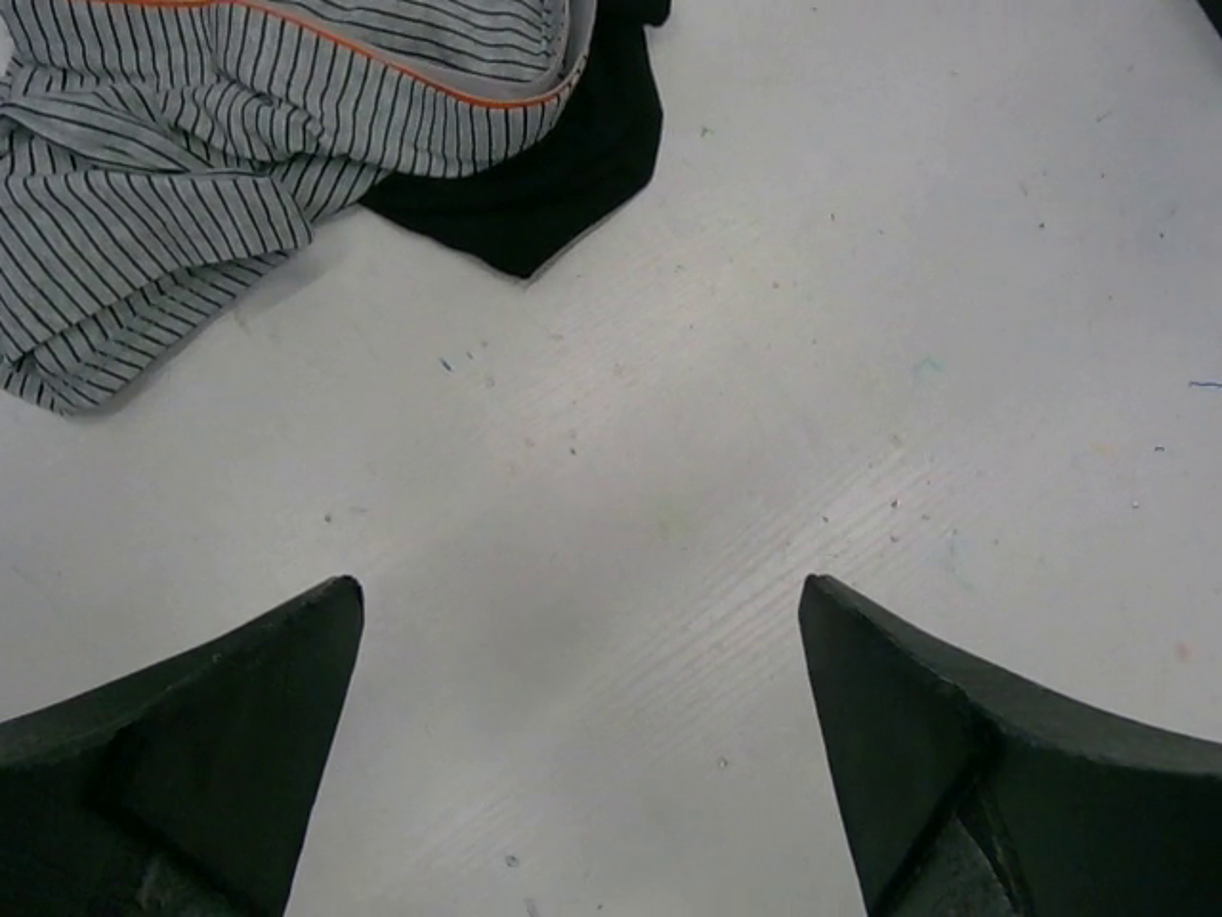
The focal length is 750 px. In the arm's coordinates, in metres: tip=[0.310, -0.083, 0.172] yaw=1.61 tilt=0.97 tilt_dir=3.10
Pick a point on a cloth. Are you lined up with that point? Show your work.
Cloth: pixel (184, 134)
Going straight down, the gripper lands at: (554, 571)
Error right in the image ≈ -0.144 m
Error up in the image ≈ 0.165 m
Image right, in the arm's axes = (cos(yaw), sin(yaw)) = (cos(1.61), sin(1.61)) = (-0.039, 0.999)
Image up, in the arm's axes = (-sin(yaw), cos(yaw)) = (-0.999, -0.039)
Move = error right · image right + error up · image up = -0.144 · (-0.039, 0.999) + 0.165 · (-0.999, -0.039) = (-0.159, -0.150) m
Target = tip + move = (0.310, -0.083) + (-0.159, -0.150) = (0.151, -0.233) m
Length of the move = √((-0.159)² + (-0.150)²) = 0.219 m
Lined up (within 0.02 m)? 0.219 ≥ 0.02, so no
